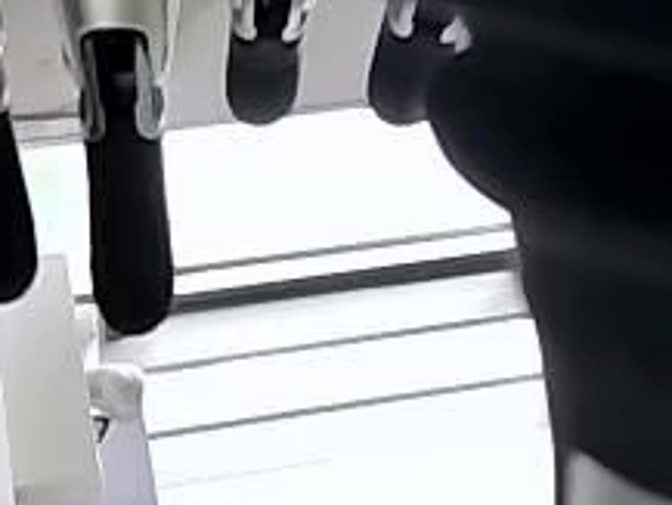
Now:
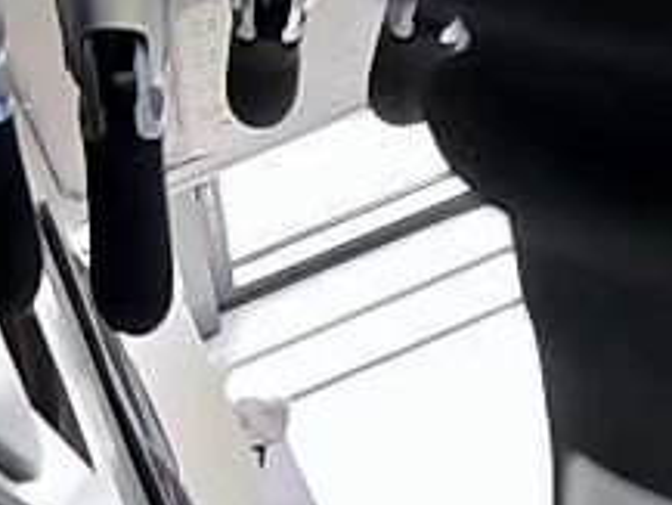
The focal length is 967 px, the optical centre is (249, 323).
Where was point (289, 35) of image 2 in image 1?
on the gripper
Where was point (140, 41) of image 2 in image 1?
on the gripper
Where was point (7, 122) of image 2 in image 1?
on the gripper
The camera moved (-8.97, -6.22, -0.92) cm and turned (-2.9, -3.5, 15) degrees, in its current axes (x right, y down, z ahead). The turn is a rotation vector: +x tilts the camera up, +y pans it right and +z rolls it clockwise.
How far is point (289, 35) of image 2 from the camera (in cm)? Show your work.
Match in image 1: it moves with the camera, so can't triangulate
Estimated depth ≈ 17.1 cm
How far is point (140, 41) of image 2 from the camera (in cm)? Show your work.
Match in image 1: it moves with the camera, so can't triangulate
Estimated depth ≈ 14.6 cm
